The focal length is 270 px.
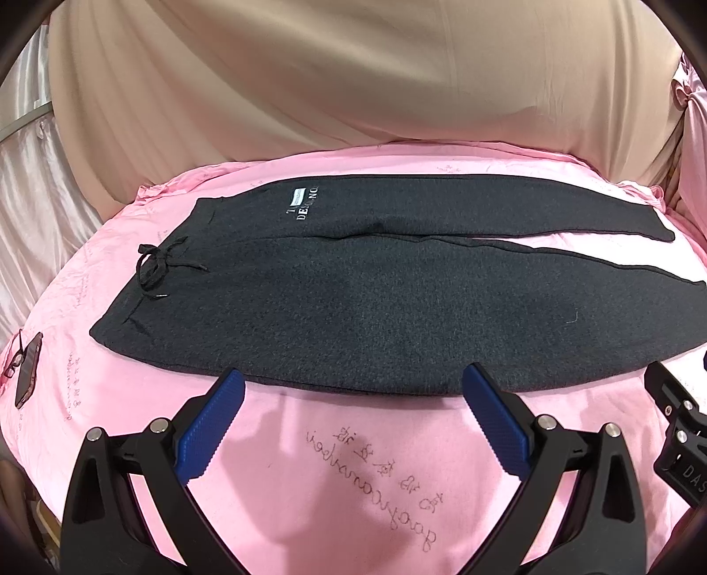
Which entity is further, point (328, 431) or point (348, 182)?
point (348, 182)

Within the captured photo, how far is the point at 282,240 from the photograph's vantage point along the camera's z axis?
0.29 metres

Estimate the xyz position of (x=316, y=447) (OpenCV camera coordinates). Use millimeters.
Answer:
(-22, 96, 143)

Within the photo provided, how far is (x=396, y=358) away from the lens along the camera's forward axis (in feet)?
0.59

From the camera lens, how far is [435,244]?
0.26m

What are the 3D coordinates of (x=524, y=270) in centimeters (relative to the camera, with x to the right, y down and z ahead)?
(16.7, -1.7, 22.5)

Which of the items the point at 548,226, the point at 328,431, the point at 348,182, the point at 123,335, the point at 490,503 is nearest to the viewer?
the point at 490,503

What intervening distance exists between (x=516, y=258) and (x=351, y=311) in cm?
17.4

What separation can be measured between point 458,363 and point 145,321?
0.966 feet

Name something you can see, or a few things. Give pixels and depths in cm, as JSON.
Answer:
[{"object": "beige drape", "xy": [353, 79], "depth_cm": 31.7}, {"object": "pink bed sheet", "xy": [309, 464], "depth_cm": 13.5}]

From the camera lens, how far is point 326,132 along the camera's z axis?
432 mm

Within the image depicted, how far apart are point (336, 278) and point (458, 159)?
0.35 m

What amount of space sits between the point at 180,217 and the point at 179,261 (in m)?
0.20

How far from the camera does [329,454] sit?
0.14 meters

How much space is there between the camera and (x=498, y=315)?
193mm

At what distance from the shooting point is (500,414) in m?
0.07

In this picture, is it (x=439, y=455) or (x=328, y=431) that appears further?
(x=328, y=431)

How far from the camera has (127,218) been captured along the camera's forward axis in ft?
1.60
